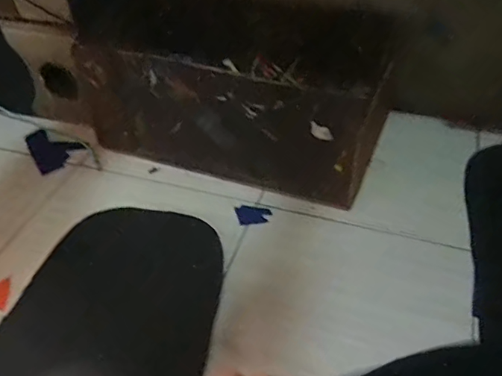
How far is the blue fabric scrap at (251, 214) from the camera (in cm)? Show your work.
Edge pixels: (237, 217), (271, 212)
Real size ≈ 6.7 cm
Apparent size = √((271 − 237)² + (217 − 212)²) = 34 px
Focal length ≈ 490 px
Distance = focal length × real size / apparent size = 490 × 6.7 / 34 = 96.6 cm
